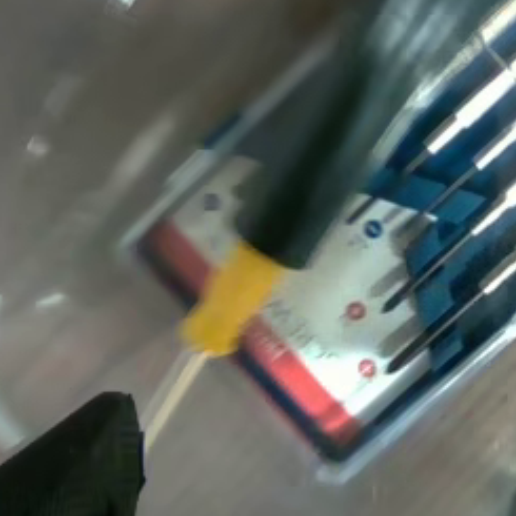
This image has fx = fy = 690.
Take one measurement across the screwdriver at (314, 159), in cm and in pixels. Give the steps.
Real size ≈ 2.2 cm
Opposite edges: (277, 132), (357, 190)
Apparent size = sqrt((357 - 277)^2 + (190 - 132)^2) = 99 px
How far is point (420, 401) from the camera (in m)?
0.155
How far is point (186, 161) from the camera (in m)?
0.172
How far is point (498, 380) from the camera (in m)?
0.164
